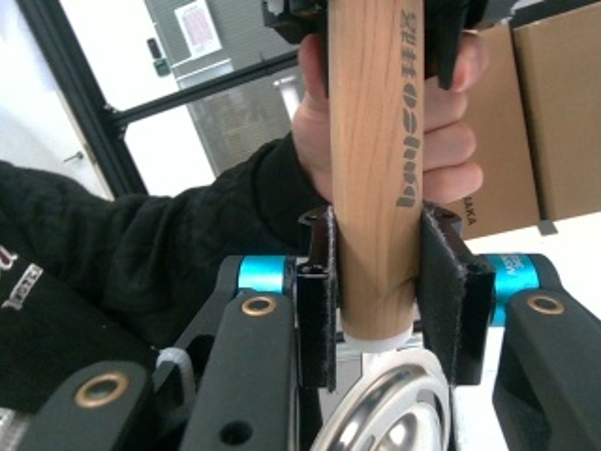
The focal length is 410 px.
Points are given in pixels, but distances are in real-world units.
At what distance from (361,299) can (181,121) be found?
96.53 inches

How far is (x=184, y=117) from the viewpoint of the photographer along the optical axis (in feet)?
7.786

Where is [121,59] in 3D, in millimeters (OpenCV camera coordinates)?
(-1082, -1010, 2559)

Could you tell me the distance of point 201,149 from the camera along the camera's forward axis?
2.419 metres

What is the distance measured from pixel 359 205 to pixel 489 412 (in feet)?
0.850

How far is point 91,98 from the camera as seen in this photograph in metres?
1.058

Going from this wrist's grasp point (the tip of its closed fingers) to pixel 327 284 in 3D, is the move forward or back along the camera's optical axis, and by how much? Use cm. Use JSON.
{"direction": "back", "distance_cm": 3.1}

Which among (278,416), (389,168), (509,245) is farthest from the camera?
(509,245)

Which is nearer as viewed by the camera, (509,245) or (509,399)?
(509,399)

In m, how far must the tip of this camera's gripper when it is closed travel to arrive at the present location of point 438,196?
0.082

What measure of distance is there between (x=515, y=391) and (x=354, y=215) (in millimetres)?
52

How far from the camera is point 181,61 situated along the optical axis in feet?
8.360

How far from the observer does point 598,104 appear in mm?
1503

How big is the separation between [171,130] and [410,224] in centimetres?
247.1

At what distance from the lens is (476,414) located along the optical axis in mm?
283

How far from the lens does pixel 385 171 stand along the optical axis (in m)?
0.097

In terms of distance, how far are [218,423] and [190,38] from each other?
2.784 metres

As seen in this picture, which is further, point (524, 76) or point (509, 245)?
point (524, 76)

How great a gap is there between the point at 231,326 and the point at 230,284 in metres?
0.019

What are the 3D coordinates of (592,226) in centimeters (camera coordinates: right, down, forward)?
(35.9, 0.1, 47.0)

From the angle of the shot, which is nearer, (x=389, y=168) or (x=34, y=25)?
(x=389, y=168)

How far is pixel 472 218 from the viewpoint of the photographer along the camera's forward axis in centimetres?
183.5

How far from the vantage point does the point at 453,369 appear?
0.081m

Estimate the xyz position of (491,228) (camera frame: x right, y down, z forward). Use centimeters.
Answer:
(88.8, 1.3, 182.7)

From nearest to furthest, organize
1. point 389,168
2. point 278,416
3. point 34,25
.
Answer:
1. point 278,416
2. point 389,168
3. point 34,25

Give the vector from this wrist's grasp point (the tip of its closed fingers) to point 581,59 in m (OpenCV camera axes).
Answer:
(1.061, -0.648, 1.363)

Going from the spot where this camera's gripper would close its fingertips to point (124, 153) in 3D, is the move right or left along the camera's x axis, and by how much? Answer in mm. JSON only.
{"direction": "left", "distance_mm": 482}
